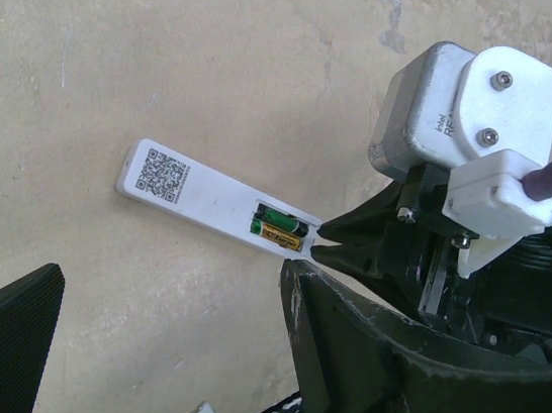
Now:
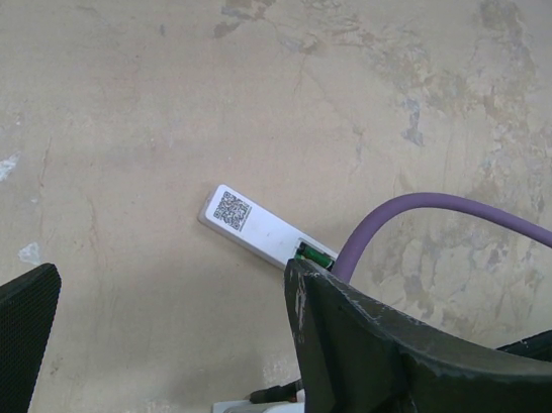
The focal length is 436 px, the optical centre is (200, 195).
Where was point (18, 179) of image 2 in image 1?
out of view
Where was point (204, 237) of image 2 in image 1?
[128, 213]
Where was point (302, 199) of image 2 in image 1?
[258, 141]
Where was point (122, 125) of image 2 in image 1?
out of view
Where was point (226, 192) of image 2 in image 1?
[152, 150]
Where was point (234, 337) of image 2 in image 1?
[179, 336]
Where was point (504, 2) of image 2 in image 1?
out of view
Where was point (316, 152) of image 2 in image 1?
[274, 74]
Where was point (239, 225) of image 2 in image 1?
[173, 195]
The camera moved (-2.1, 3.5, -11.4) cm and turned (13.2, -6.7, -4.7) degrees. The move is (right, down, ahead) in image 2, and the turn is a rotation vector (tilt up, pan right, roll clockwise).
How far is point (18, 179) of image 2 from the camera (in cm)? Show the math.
Match in image 1: out of view, so can't triangulate
Depth ≈ 34.0 cm
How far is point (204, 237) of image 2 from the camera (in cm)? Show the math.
Match in image 1: (128, 213)
Lens distortion: small
Corrected for the turn = (128, 213) rotated by (-13.2, 6.7, 4.7) degrees = (173, 311)
Parallax in y = 311 - 237 = 74 px
Pixels from centre = 311 - 195 = 116 px
Depth = (focal length × move down - pixels from centre × move ahead) / parallax = (436 × 3.5 - 116 × (-11.4)) / 74 = (1526 - (-1322.4)) / 74 = 2848.4 / 74 = 38.5 cm
